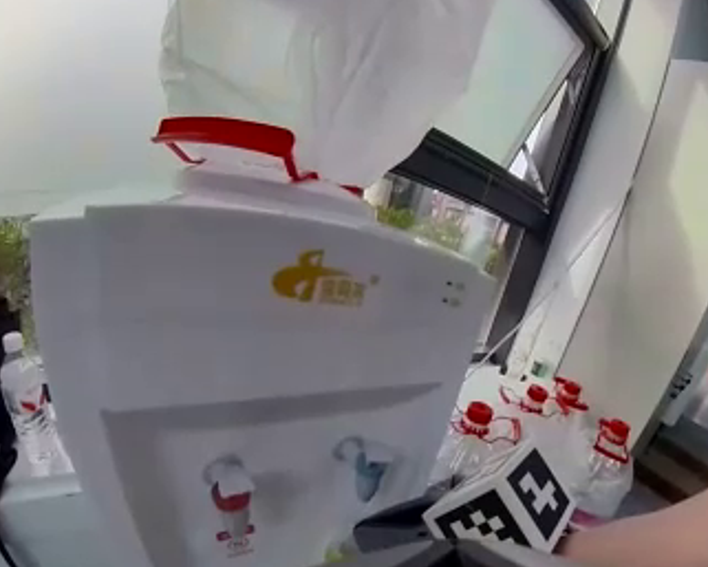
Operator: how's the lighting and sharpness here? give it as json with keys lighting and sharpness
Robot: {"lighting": "bright daylight", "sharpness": "a bit soft"}
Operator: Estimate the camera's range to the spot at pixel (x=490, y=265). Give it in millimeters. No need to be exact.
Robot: approx. 1484 millimetres
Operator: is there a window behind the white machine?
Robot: yes, there's a dark-framed window behind it.
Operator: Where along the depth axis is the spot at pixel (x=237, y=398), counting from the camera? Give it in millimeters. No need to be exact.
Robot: approx. 198 millimetres
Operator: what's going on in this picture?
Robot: a close, tilted view of a white water dispenser by a window, with some red-capped bottles and a black-and-white marker cube off to the right.
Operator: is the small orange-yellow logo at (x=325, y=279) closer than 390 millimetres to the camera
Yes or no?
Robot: yes
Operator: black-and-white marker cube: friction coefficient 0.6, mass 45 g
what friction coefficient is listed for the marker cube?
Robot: it's 0.6
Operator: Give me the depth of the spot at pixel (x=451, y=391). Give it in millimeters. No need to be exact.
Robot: approx. 288 millimetres
